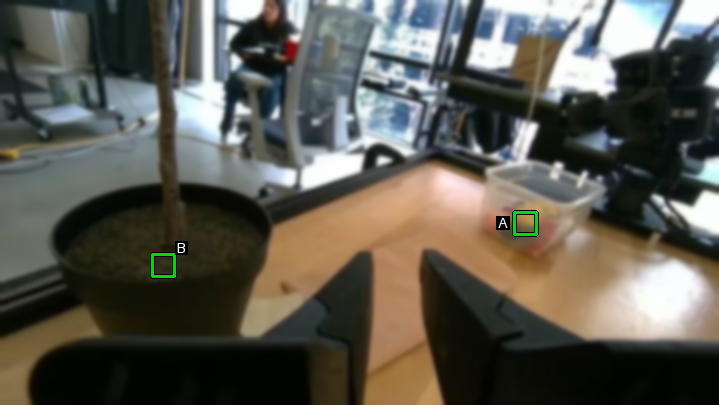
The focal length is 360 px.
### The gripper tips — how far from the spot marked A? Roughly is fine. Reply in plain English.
My estimate: 0.41 metres.

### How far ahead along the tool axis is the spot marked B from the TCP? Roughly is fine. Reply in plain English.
Estimated 0.09 metres.

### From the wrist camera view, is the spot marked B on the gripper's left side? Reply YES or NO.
YES

